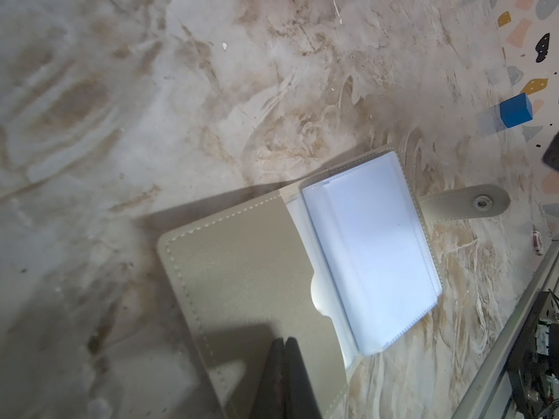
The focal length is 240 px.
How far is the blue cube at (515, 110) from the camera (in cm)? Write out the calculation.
Actual size ≈ 4.0 cm
Edge pixels: (511, 98), (520, 123)
Apparent size = sqrt((520 - 511)^2 + (123 - 98)^2) = 27 px
Depth = focal length * actual size / apparent size = 240 * 4.0 / 27 = 35.6 cm
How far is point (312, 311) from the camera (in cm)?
11.5
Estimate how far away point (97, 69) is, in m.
0.089
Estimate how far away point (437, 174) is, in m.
0.229
